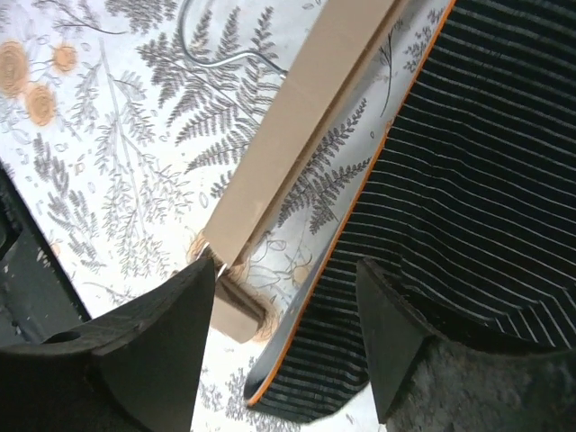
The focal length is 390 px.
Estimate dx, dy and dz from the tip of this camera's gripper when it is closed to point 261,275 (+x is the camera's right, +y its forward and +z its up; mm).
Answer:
(-13, 71, -15)

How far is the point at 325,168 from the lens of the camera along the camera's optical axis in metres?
0.201

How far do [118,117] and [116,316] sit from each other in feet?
0.642

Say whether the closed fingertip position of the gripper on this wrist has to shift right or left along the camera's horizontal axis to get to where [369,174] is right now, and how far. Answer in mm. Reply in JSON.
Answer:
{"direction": "right", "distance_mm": 40}

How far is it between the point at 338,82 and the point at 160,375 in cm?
13.5

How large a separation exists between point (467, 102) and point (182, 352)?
15.1 cm

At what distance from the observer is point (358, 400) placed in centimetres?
20.5

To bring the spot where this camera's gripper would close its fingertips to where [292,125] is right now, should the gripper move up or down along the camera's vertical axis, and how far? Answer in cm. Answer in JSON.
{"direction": "up", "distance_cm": 6.0}

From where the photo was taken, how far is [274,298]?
0.717ft

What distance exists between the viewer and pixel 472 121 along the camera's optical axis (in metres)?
0.170

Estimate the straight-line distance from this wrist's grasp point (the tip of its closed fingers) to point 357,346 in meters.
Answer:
0.063

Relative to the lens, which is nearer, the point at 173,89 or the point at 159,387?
the point at 159,387

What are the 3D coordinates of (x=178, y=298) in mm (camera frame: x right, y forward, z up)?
(-28, 99, -21)

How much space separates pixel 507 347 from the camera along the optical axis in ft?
0.214

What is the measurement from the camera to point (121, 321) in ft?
0.274

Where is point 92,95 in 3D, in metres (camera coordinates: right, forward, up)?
(-0.129, 0.256, 0.079)

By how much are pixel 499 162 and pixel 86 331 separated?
0.167 meters

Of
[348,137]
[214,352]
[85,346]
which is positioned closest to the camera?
[85,346]

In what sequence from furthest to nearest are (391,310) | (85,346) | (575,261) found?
(575,261) > (391,310) > (85,346)

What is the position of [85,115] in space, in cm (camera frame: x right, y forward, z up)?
(-13.6, 26.0, 6.7)

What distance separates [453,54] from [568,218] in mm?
84

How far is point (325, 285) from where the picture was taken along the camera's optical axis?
185 millimetres

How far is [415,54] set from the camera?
18.1cm

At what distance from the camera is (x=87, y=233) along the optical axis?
26.8 cm

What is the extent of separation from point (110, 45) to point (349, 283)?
0.686 feet

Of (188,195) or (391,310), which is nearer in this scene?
(391,310)
